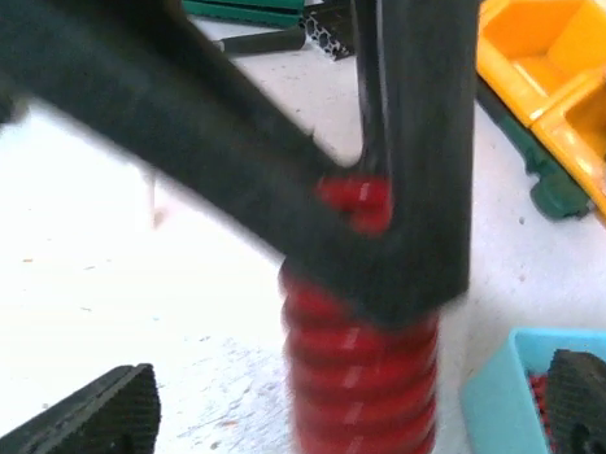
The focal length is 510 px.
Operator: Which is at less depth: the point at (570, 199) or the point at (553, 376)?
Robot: the point at (553, 376)
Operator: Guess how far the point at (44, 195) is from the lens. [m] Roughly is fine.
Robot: 0.31 meters
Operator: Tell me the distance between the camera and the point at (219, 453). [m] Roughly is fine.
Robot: 0.26 meters
